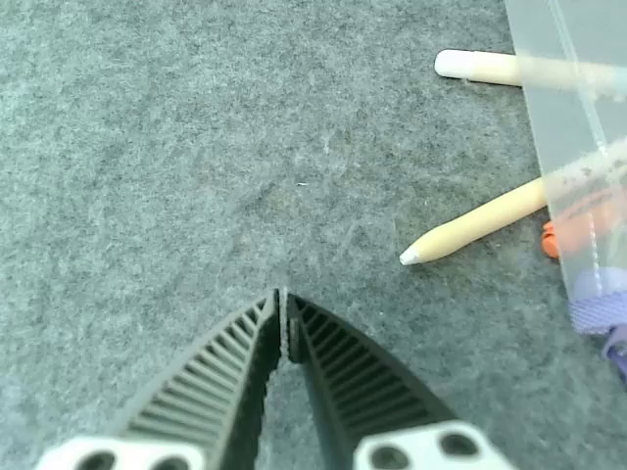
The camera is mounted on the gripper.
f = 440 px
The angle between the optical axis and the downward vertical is 21°.
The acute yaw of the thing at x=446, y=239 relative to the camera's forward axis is 61°.
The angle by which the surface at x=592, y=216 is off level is 7°.
